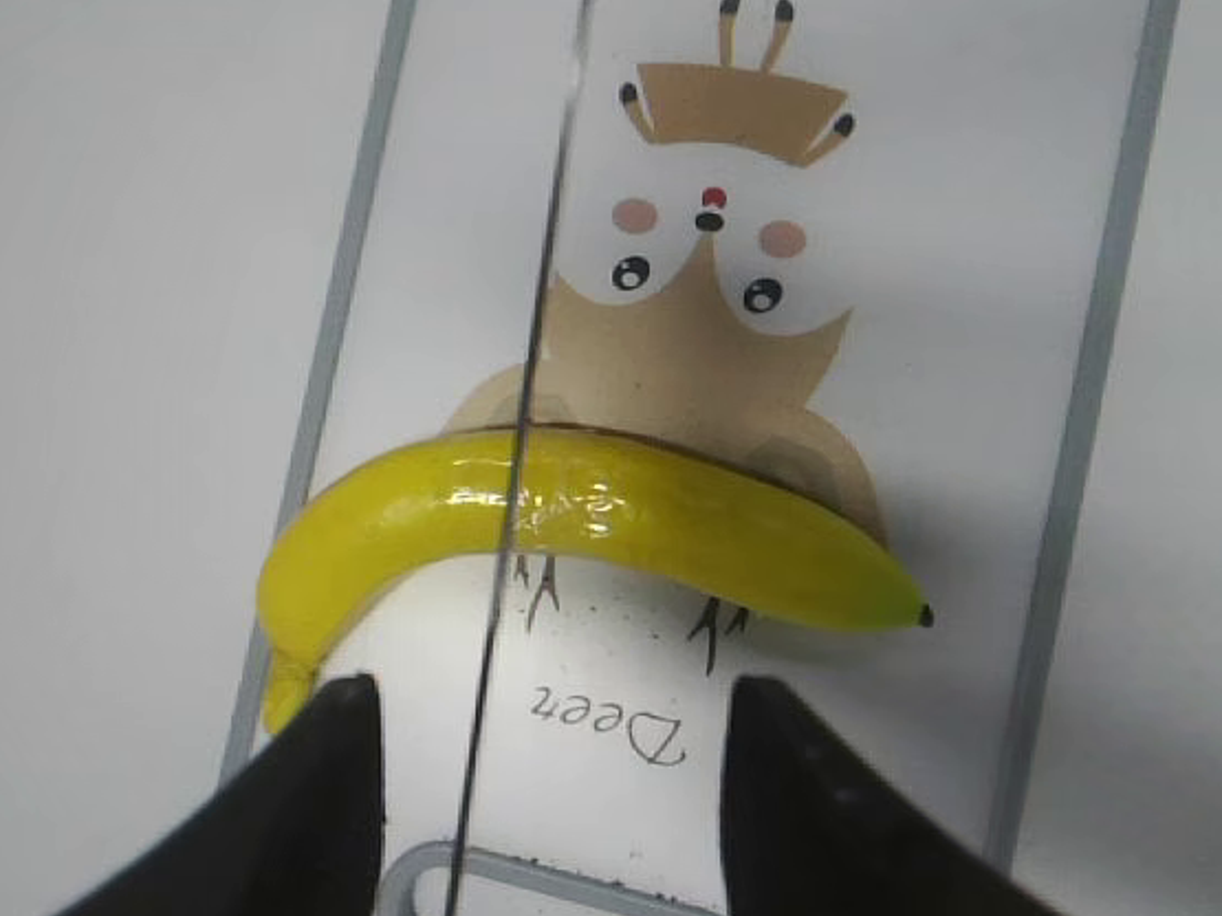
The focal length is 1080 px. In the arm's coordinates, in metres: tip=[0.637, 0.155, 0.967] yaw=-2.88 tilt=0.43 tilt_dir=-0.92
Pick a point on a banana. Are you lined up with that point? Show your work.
Banana: pixel (604, 494)
Where the gripper would land: (655, 611)
Offset right in the picture ≈ -0.012 m
Offset up in the picture ≈ 0.033 m
Picture right, in the arm's axes = (cos(yaw), sin(yaw)) = (cos(-2.88), sin(-2.88)) = (-0.966, -0.259)
Picture up, in the arm's axes = (-sin(yaw), cos(yaw)) = (0.259, -0.966)
Move = offset right · picture right + offset up · picture up = -0.012 · (-0.966, -0.259) + 0.033 · (0.259, -0.966) = (0.020, -0.029) m
Target = tip + move = (0.637, 0.155) + (0.020, -0.029) = (0.657, 0.126) m
Length of the move = √(0.020² + (-0.029)²) = 0.035 m
Lined up (within 0.02 m)? 0.035 ≥ 0.02, so no
